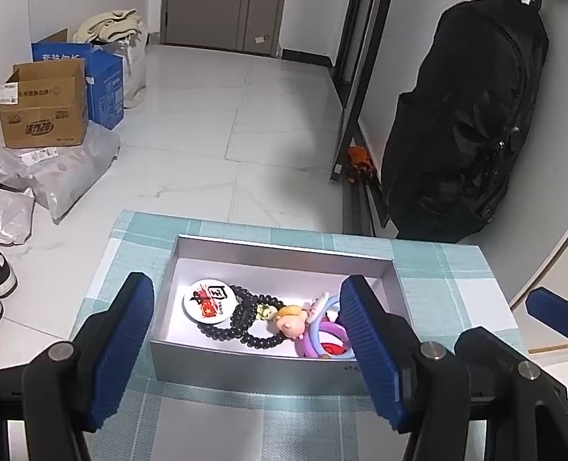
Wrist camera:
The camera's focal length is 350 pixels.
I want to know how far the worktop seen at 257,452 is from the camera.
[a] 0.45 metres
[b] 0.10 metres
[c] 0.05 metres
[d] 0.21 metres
d
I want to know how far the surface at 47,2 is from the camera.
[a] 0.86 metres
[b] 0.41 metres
a
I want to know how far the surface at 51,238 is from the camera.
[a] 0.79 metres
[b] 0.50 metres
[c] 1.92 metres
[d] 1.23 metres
a
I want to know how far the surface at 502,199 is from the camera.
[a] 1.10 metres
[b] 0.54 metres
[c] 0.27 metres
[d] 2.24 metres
b
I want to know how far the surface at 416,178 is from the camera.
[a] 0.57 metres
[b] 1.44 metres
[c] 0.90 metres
a
